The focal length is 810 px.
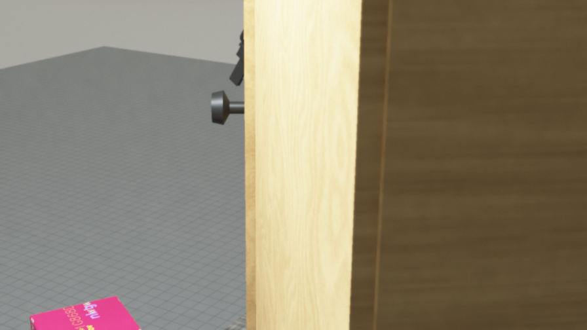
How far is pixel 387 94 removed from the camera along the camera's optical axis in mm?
210

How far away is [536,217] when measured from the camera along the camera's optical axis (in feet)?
0.745

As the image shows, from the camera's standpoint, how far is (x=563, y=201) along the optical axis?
226 mm

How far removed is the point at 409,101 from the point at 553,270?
0.224 feet

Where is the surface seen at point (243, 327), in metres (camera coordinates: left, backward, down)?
(0.052, -0.848, 0.170)

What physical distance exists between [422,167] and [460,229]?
22 mm

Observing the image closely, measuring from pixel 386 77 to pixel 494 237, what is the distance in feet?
0.184

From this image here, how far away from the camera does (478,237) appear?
0.227m

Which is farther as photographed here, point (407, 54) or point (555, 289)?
point (555, 289)

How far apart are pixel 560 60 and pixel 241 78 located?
1.109m

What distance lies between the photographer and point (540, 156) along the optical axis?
0.221 meters

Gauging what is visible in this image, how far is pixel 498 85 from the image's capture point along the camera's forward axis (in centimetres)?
21.3

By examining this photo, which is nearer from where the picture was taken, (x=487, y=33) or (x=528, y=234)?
(x=487, y=33)

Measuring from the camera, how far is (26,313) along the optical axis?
2504 millimetres

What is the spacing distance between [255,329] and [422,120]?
1.325 feet

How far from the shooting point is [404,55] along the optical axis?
207 mm

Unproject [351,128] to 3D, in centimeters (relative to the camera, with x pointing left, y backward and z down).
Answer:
(-1.6, -22.2, -1.0)

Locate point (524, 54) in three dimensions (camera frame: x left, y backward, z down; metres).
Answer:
(-0.060, -0.211, -0.029)

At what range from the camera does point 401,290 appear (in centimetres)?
22.9

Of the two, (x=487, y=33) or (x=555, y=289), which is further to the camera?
(x=555, y=289)
